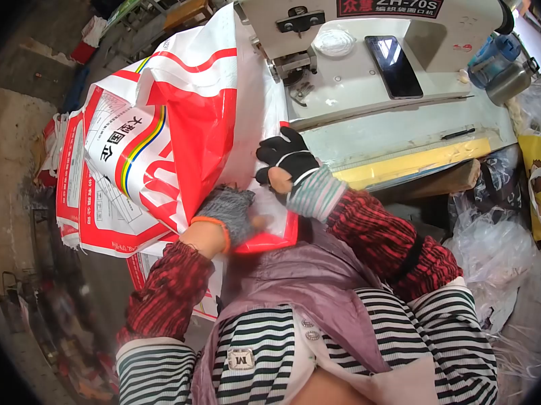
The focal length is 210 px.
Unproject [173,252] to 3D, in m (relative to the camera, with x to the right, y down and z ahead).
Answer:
(-0.126, 0.065, 0.243)

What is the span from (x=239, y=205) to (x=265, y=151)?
3.64 inches

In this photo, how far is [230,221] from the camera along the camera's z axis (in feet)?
0.92

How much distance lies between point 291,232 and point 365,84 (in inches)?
12.22

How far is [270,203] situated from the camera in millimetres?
372

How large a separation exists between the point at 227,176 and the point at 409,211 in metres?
1.03

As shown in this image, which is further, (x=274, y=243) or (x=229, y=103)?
(x=274, y=243)

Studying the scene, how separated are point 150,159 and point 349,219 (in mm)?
321

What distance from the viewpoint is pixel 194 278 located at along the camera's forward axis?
0.792 feet

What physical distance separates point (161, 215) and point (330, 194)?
254mm

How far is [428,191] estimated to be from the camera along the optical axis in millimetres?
535

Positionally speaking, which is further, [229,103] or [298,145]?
[298,145]

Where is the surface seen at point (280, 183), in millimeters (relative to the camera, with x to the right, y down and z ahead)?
(14, -26, 285)

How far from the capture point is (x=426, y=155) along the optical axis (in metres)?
0.33

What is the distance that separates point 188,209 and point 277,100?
24.8cm

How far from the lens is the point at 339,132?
0.38 m

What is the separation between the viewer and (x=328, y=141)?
391 millimetres

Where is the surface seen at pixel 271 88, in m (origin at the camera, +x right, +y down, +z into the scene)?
(0.001, -0.223, 0.363)

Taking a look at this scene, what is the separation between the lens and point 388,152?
36.0cm

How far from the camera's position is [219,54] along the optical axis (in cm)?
24.3
